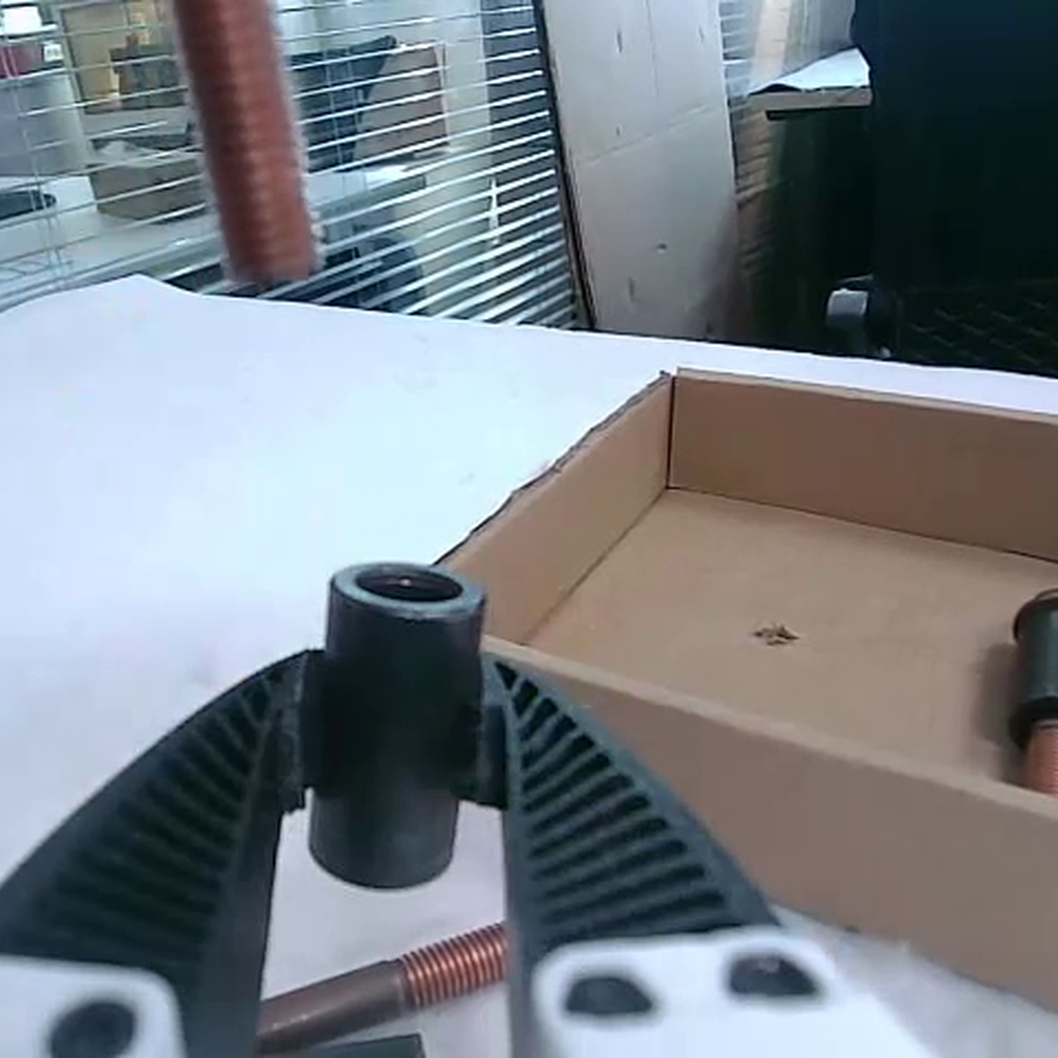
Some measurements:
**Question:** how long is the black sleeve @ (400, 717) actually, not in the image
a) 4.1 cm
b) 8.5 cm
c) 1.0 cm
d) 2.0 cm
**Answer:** a) 4.1 cm

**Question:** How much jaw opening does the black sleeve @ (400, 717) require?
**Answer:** 2.4 cm.

